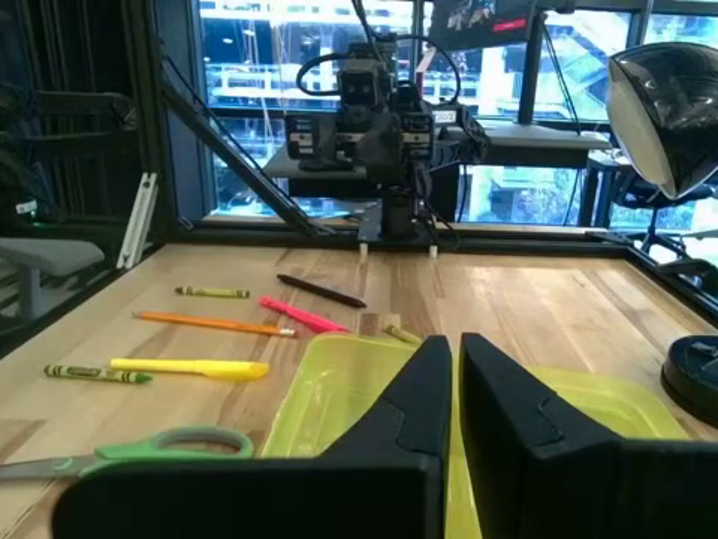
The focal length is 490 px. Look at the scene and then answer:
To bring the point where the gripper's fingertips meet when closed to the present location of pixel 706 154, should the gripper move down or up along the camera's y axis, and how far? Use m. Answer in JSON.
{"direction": "up", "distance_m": 0.105}

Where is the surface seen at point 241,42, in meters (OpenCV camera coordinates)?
(-0.687, -1.340, 2.912)

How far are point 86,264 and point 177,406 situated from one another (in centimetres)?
37.9

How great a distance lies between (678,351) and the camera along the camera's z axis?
41.1 centimetres

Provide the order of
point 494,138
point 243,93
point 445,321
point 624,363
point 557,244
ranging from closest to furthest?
point 624,363 < point 445,321 < point 557,244 < point 494,138 < point 243,93

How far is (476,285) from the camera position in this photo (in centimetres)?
63.2

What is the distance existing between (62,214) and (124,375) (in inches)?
20.84

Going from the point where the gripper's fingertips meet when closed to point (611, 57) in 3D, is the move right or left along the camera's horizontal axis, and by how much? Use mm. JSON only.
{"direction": "right", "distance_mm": 177}

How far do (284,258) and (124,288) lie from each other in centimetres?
21.3

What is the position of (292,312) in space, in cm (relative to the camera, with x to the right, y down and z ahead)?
(-7.2, 4.7, 54.3)

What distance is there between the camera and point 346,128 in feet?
1.913

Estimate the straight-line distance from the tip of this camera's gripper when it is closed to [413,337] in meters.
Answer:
0.395

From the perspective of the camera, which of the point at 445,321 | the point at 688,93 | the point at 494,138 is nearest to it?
the point at 688,93

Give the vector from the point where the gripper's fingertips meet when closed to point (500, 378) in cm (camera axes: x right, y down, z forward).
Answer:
(0.2, -0.1, -3.0)

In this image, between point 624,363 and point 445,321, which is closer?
point 624,363

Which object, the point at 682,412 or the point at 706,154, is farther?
the point at 682,412

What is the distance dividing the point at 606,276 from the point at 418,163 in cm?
31.8

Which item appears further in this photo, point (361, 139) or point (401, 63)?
point (401, 63)

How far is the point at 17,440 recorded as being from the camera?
358 millimetres

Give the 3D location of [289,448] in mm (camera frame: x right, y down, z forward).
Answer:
(-48, 127, 346)

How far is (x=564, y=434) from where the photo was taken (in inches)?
2.32

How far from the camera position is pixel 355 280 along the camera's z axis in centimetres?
64.6

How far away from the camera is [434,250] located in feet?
2.442

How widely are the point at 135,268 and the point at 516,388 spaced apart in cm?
68.5

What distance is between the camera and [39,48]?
6.608 feet

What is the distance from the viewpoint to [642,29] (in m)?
2.734
